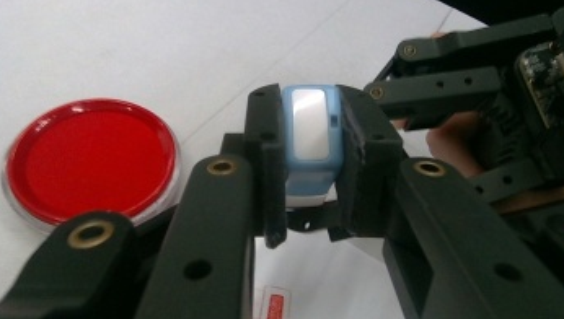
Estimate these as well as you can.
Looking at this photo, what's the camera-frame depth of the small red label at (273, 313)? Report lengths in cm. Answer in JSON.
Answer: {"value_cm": 16.6}
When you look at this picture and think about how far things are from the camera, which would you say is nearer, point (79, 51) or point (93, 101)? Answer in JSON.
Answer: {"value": "point (93, 101)"}
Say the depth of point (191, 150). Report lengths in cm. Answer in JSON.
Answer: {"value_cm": 20.7}
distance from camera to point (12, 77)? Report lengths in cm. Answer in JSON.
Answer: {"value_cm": 20.6}
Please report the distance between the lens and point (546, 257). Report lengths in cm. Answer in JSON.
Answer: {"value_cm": 6.3}
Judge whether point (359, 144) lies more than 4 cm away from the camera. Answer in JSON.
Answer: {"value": true}
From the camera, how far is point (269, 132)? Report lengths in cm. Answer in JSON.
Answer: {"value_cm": 8.8}
